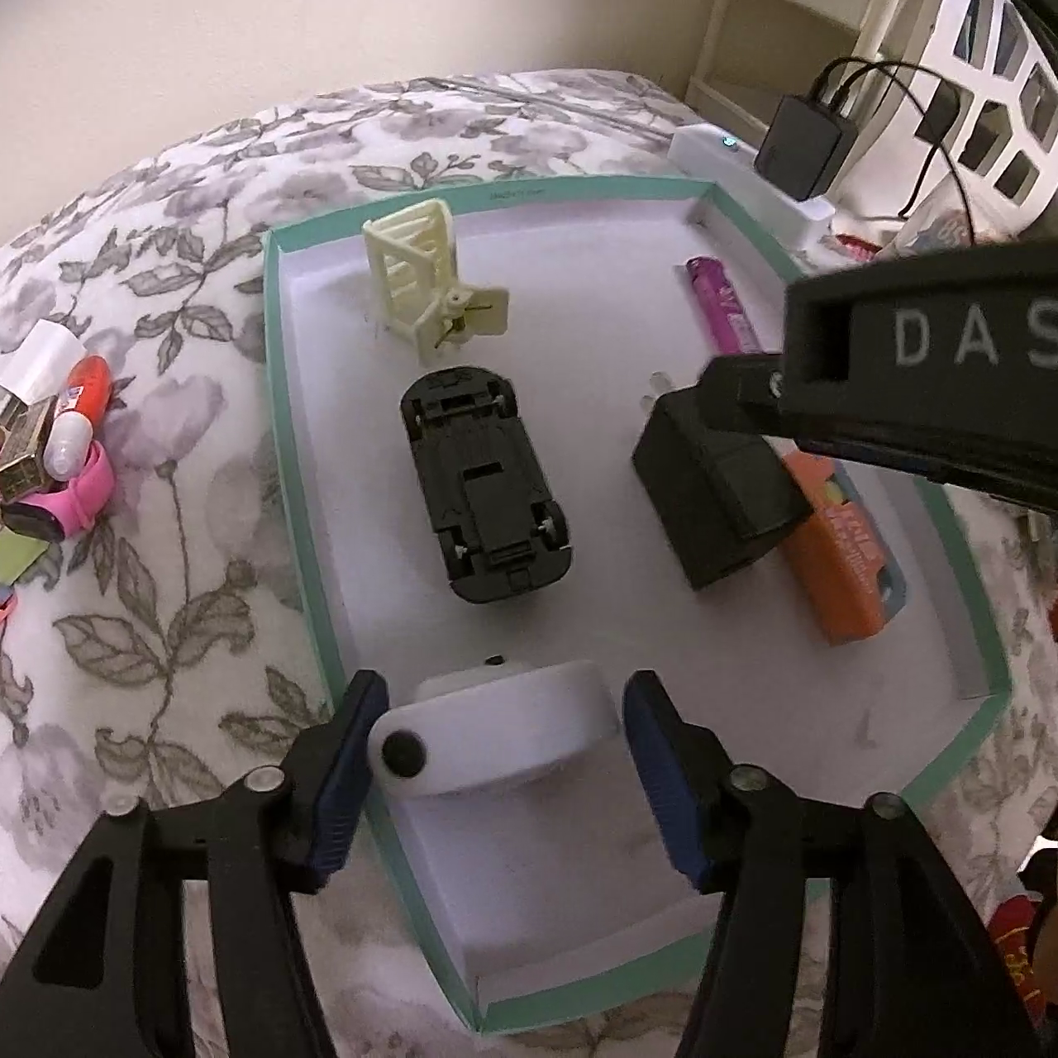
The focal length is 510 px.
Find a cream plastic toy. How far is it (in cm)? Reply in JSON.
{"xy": [422, 265], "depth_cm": 13.8}
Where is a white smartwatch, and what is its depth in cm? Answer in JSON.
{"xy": [497, 745], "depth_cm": 9.5}
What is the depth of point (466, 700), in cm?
9.9
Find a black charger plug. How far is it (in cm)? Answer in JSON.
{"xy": [720, 488], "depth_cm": 12.4}
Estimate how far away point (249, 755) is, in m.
0.134
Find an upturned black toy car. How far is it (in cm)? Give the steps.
Location: (484, 497)
Opposite edges: (424, 500), (540, 463)
Apparent size = √((540 - 424)² + (500 - 463)²) = 122 px
Real size ≈ 3.4 cm
Depth = focal length · real size / apparent size = 510 · 3.4 / 122 = 14.2 cm
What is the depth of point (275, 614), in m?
0.149
